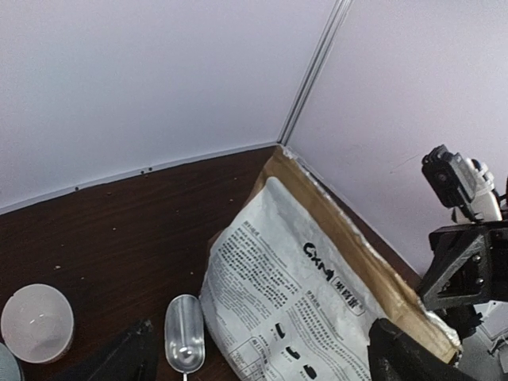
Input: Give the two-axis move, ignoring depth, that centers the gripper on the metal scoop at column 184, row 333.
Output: Left by 4.3 in, then down by 8.7 in.
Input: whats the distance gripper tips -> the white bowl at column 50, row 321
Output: 15.4 in.
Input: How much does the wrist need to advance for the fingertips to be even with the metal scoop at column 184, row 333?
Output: 6.3 in.
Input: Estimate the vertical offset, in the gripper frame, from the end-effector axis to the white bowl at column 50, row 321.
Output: Down by 7.7 in.
